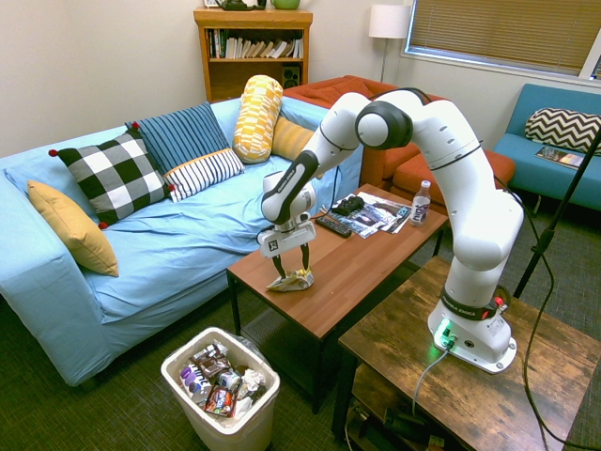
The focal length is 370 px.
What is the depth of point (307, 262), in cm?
126.8
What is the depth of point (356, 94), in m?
0.862
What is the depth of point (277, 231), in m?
1.183
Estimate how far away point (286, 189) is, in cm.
98.7
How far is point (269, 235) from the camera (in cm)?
116.9
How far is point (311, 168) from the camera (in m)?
0.931
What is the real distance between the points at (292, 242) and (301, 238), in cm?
3.8
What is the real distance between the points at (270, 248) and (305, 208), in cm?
18.7
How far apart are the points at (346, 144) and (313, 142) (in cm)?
8.6
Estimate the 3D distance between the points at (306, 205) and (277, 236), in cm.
16.3
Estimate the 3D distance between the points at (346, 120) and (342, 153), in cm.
8.7
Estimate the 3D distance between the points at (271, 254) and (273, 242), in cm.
3.6
